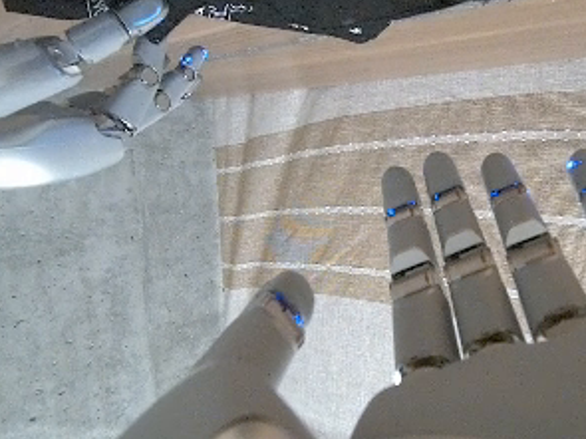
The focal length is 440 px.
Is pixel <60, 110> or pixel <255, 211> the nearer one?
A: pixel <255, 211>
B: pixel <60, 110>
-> B: pixel <60, 110>
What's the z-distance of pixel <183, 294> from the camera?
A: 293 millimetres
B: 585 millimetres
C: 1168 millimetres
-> C: 1168 millimetres
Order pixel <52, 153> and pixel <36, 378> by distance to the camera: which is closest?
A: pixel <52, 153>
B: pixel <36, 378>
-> A: pixel <52, 153>
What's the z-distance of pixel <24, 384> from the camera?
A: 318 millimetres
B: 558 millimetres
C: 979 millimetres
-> C: 979 millimetres
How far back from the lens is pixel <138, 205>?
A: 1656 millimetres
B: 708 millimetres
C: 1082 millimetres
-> C: 1082 millimetres
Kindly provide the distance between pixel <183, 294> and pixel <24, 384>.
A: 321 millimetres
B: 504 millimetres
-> A: 321 millimetres
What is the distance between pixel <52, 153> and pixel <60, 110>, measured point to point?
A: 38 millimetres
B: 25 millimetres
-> B: 25 millimetres
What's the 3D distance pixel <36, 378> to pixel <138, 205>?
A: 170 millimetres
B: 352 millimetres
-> B: 352 millimetres
